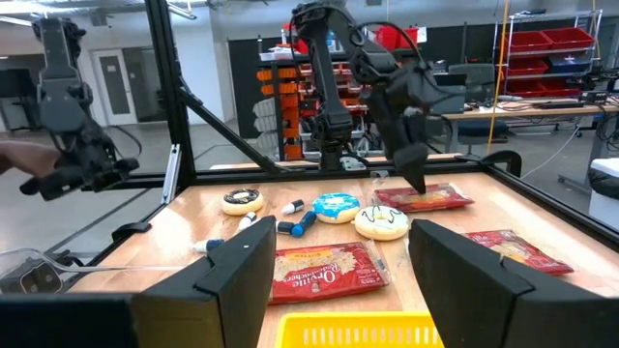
To slide the red popcorn packet @ (443,197) horizontally in the image until it touches the doughnut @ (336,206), which way does the red popcorn packet @ (443,197) move, right or left? -> left
If the robot shifts sideways to the camera's left, does it go away from or toward the red popcorn packet @ (443,197)? -> away from
If a person looks straight into the lens, is the doughnut on their left side relative to the red food packet @ (501,240)? -> no
For someone standing opposite the camera and facing it, is the toy donut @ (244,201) to their left or right of the red food packet @ (501,240)? -> right
